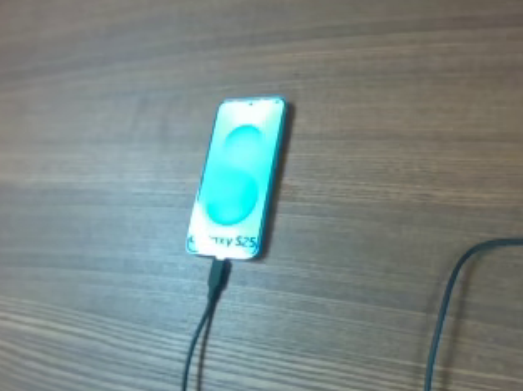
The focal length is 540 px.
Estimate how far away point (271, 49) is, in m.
0.506
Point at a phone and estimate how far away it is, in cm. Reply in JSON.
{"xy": [228, 224], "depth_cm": 45.5}
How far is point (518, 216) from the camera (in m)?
0.380
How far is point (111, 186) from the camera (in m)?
0.526
